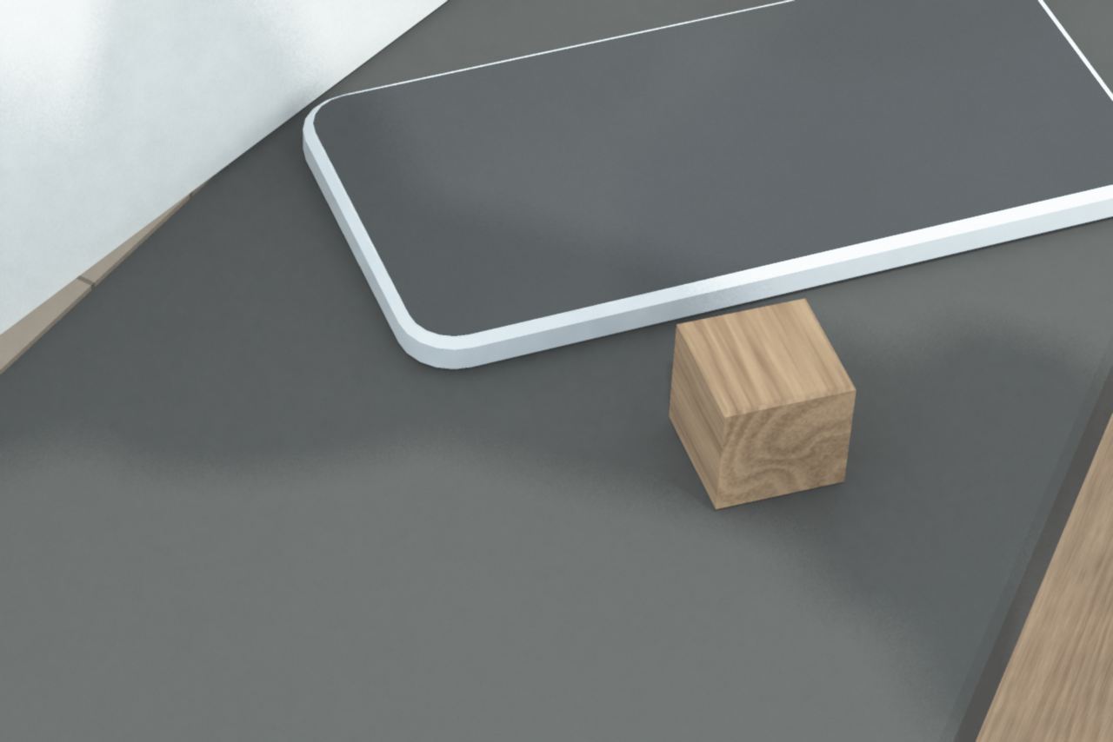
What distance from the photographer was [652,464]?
0.705m

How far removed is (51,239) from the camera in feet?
2.364

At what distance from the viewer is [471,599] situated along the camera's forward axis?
26.74 inches

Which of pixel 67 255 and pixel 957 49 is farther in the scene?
pixel 957 49

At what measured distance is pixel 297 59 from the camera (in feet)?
2.499

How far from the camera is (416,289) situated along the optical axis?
28.52 inches

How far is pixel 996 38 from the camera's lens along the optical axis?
786 mm

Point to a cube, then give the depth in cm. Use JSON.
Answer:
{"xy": [761, 403], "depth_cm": 68.2}

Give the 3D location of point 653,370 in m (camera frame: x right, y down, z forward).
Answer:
(0.018, 0.000, 0.723)

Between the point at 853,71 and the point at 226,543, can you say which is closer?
the point at 226,543

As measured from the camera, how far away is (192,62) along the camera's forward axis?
732 millimetres

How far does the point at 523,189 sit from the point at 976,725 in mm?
140

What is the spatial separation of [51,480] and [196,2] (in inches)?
3.78

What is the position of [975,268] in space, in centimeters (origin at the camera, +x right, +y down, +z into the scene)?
(8.1, -2.0, 74.7)

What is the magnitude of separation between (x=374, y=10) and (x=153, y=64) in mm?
70

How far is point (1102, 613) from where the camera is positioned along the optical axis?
1.973 meters

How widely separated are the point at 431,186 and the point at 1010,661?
4.072ft
